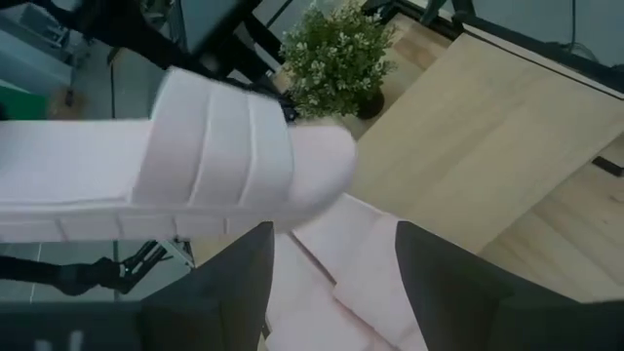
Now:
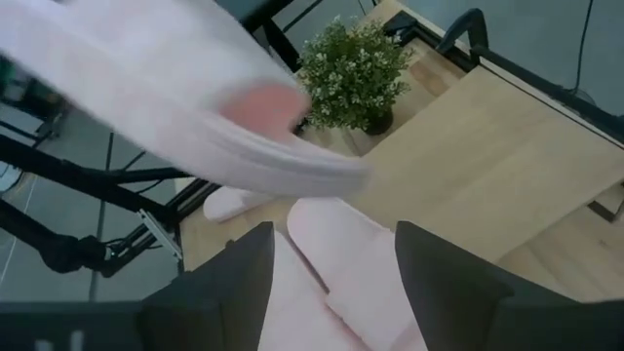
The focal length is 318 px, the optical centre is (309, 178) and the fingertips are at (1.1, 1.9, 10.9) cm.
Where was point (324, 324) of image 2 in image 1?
[334, 316]
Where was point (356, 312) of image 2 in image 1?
[365, 303]
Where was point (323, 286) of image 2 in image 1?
[330, 278]
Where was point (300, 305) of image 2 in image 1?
[308, 299]
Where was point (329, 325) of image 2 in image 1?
[339, 317]
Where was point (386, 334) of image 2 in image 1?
[397, 323]
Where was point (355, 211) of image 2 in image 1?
[356, 200]
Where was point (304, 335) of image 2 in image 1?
[316, 330]
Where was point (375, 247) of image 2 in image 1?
[376, 233]
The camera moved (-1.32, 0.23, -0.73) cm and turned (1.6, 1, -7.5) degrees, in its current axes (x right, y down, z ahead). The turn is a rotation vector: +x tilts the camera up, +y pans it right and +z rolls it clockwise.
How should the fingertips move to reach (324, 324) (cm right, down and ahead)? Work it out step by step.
Match in image 1: (334, 316)
Lens distortion: small
With the camera's turn undone = (334, 316) rotated by (-1.6, -1, 7.5) degrees = (310, 328)
Parallax in x = 310 - 324 = -14 px
Pixels from centre = 310 - 309 = 1 px
Depth = (focal length · move right - pixels from centre · move ahead) / parallax = (318 · (-1.32) - 1 · (-0.73)) / (-14) = (-419.76 - (-0.73)) / (-14) = -419.03 / (-14) = 29.9 cm
Right of the camera ≈ 1.4 cm
Down from the camera ≈ 13.9 cm
From the fingertips = (right, down, depth) - fingertips = (1.4, 13.9, 29.9) - (1.1, 1.9, 10.9) = (0.3, 12.0, 19.0) cm
Is that point where the fingertips would close? no
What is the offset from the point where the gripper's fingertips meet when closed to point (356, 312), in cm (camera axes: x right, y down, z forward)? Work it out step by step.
Match in image 1: (365, 303)
Lens distortion: small
With the camera's turn undone = (365, 303) rotated by (-1.6, -1, 7.5) degrees = (342, 319)
Parallax in x = 342 - 356 = -14 px
Pixels from centre = 342 - 309 = 33 px
Depth = (focal length · move right - pixels from centre · move ahead) / parallax = (318 · (-1.32) - 33 · (-0.73)) / (-14) = (-419.76 - (-24.09)) / (-14) = -395.67 / (-14) = 28.3 cm
Right of the camera ≈ 4.2 cm
Down from the camera ≈ 12.1 cm
From the fingertips = (right, down, depth) - fingertips = (4.2, 12.1, 28.3) - (1.1, 1.9, 10.9) = (3.1, 10.2, 17.4) cm
Is that point where the fingertips would close? no
